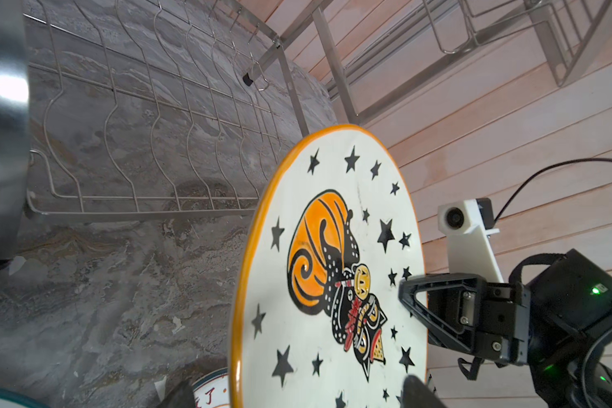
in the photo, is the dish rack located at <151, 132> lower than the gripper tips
no
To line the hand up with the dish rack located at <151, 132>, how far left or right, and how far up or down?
left by 0.150 meters, up by 0.047 meters
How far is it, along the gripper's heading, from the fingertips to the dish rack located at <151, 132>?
0.231 meters
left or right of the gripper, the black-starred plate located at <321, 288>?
right
